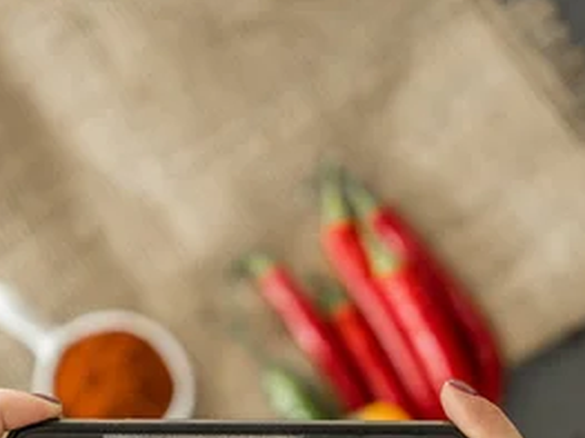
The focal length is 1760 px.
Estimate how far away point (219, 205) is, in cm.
71.0
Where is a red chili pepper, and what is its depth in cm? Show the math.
Position in the image: (370, 296)
Opposite edges: (321, 183), (430, 419)
Span in the image = sqrt((430 - 321)**2 + (419 - 183)**2) = 260 px
True span ~ 10.4 cm
Distance from the camera = focal length * true span / span in the image = 1760 * 10.4 / 260 = 70.4 cm
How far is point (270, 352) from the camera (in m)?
0.708
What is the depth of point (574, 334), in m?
0.721
